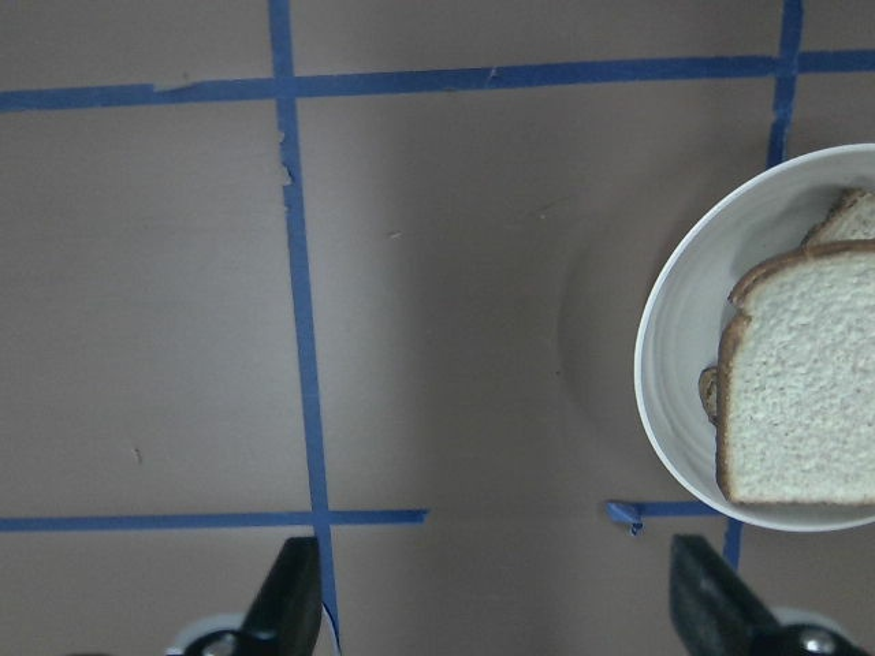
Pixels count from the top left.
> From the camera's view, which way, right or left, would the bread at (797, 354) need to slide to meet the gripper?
left
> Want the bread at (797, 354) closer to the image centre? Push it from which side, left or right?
right
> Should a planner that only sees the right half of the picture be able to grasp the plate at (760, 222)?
yes
